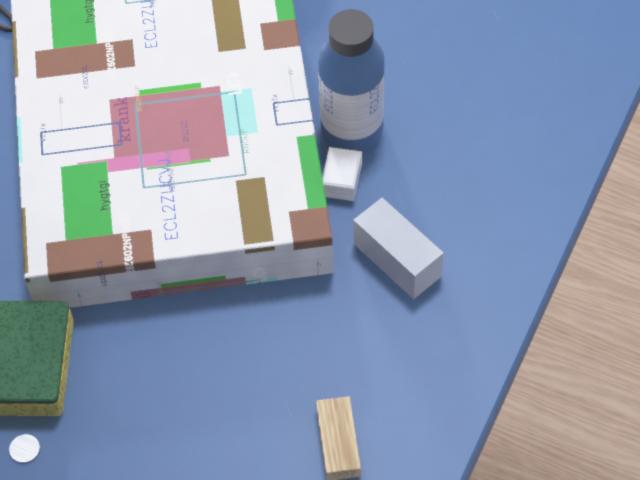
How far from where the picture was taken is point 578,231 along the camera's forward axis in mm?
1125

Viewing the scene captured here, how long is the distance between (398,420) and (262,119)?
0.230m

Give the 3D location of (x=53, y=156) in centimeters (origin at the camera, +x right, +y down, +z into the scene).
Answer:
(-18.2, -5.7, 109.7)

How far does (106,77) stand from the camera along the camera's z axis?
1.131 metres

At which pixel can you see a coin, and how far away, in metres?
(24, 448), 1.034 metres

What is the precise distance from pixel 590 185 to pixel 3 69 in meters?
0.439

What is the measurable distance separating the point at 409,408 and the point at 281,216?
15.2 cm

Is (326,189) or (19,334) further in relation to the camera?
(326,189)

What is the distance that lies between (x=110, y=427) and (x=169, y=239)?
0.128 m

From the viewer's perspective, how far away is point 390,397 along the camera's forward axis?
1049 millimetres

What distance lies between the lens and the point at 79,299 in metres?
1.081

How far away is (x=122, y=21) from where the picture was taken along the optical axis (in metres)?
1.157

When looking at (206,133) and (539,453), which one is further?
(539,453)

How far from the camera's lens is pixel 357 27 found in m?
1.065

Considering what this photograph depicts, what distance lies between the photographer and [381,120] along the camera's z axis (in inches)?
44.92

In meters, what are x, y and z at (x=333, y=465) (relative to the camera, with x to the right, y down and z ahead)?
(0.008, 0.142, 1.011)

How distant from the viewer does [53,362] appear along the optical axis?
103.9 cm

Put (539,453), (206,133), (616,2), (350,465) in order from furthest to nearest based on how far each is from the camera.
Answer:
(539,453) > (616,2) > (206,133) > (350,465)
